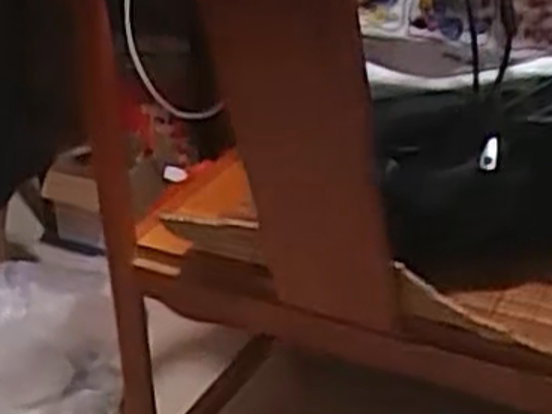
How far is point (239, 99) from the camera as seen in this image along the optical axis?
0.99m

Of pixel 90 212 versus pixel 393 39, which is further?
pixel 90 212

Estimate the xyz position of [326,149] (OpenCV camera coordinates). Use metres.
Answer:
(0.043, -0.051, 0.902)

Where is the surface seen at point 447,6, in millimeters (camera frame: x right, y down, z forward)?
(143, -168, 873)

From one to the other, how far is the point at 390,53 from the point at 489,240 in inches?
7.67

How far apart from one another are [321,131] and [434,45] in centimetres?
13.1

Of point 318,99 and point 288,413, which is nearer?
point 318,99

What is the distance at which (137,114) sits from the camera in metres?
1.86

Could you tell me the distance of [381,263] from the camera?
0.89m

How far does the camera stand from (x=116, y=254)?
1049 millimetres

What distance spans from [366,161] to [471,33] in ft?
0.47

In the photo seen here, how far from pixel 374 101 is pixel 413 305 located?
0.639ft

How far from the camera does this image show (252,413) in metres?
1.36

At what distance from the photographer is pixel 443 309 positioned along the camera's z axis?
2.872 ft

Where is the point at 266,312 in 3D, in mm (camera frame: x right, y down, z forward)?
(-10, 103, 982)

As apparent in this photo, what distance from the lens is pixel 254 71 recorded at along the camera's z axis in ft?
3.25

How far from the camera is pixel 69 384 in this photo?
1.31 meters

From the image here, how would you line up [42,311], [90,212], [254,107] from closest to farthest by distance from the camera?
[254,107], [42,311], [90,212]

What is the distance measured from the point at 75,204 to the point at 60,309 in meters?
0.61

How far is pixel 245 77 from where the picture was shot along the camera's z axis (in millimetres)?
1009

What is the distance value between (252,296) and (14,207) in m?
0.98

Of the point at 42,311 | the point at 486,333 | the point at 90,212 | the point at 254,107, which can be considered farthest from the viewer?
the point at 90,212
